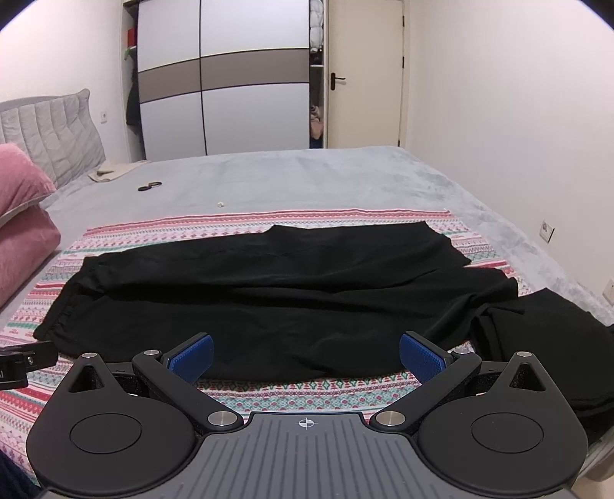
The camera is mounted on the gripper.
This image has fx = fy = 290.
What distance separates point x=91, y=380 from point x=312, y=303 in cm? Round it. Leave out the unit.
41
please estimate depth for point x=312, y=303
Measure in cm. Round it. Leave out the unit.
47
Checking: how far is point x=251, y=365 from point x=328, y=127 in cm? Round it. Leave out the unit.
263
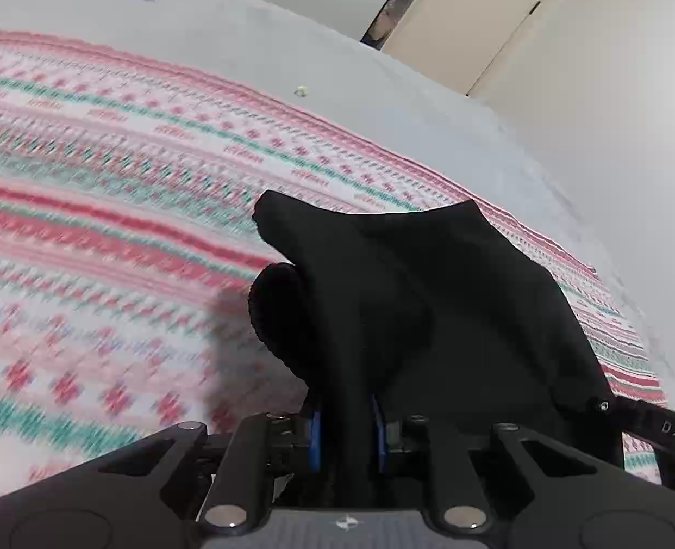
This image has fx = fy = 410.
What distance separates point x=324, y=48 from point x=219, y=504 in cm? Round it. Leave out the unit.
108
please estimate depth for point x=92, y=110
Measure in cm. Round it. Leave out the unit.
33
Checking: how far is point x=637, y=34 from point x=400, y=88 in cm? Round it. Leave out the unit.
167
